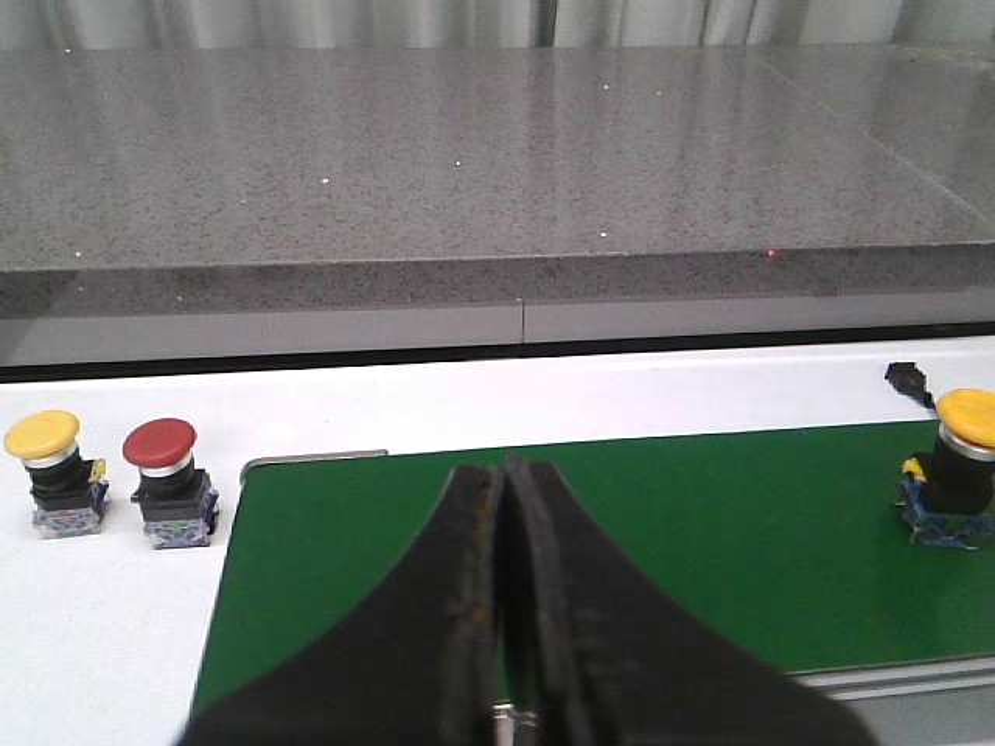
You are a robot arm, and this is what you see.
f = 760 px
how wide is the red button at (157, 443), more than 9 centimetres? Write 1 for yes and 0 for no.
0
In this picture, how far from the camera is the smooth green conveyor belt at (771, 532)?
38.3 centimetres.
